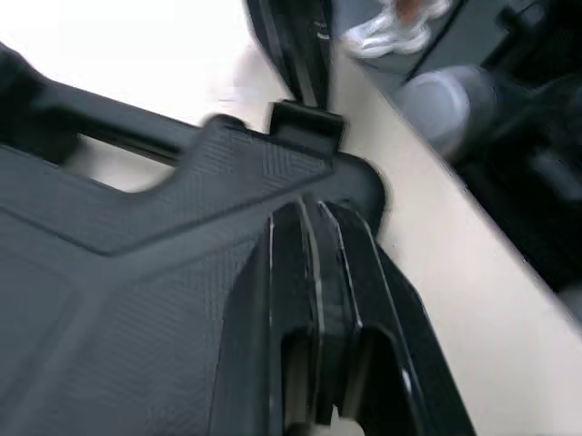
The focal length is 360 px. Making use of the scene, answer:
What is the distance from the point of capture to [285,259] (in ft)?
0.223

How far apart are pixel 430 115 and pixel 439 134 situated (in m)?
0.021

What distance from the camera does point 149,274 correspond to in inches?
3.61

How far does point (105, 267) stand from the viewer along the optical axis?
93 mm

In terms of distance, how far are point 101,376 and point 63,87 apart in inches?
4.75

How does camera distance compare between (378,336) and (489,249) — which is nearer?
(378,336)

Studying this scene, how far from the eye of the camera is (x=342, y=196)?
10.8 cm

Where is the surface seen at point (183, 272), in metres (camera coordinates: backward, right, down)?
(-0.092, -0.028, 0.014)

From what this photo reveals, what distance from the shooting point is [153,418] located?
0.078 metres

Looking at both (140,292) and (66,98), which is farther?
(66,98)

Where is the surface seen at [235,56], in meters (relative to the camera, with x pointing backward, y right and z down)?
(-0.206, -0.032, -0.093)

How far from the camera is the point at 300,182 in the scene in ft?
0.356

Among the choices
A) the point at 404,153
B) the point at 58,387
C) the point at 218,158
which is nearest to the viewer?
the point at 58,387

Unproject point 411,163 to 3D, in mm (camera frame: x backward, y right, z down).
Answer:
(-164, 55, -25)

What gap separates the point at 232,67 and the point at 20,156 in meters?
0.123

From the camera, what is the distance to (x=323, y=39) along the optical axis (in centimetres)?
14.1

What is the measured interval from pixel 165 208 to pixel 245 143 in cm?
3.3

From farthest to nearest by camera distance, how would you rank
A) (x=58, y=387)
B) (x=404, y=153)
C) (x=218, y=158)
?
(x=404, y=153) > (x=218, y=158) > (x=58, y=387)

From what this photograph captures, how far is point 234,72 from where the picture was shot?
20.0cm

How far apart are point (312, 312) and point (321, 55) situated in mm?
116

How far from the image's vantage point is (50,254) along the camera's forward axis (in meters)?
0.095

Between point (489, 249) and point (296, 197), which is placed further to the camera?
point (489, 249)

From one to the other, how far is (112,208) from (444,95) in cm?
29.2
